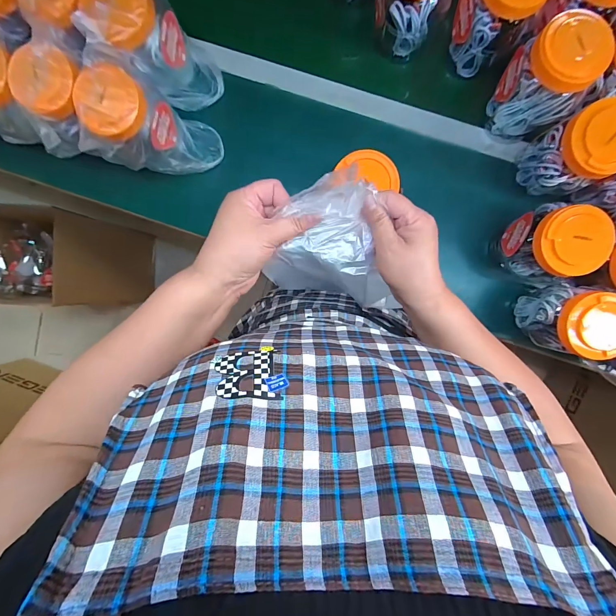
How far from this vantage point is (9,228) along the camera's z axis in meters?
1.24

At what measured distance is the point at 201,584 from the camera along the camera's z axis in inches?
4.71

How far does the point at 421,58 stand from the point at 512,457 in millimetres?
730

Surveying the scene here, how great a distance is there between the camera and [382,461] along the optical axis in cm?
16.6

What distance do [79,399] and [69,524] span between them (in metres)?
0.18

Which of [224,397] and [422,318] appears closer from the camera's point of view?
[224,397]

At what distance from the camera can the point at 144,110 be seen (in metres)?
0.46

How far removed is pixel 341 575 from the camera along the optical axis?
138 millimetres

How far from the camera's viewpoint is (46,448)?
25.7cm

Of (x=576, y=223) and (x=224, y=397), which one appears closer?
(x=224, y=397)

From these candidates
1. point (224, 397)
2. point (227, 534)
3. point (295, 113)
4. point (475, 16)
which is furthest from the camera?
point (295, 113)

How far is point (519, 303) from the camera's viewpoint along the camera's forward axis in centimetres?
55.2

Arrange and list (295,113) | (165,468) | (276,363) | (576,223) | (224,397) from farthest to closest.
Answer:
1. (295,113)
2. (576,223)
3. (276,363)
4. (224,397)
5. (165,468)

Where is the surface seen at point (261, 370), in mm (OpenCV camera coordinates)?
(-29, 41, 203)

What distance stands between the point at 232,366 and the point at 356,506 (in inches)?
4.31

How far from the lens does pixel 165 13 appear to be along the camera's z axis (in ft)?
1.54

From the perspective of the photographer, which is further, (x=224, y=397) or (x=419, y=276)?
(x=419, y=276)

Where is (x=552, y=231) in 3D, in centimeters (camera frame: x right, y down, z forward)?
(33.1, -10.3, 40.1)

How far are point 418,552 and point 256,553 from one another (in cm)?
7.1

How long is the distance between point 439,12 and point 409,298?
18.76 inches

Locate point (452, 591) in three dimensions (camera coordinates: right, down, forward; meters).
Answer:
(0.060, 0.117, 0.126)

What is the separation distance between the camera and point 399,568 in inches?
5.32

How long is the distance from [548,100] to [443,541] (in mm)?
579
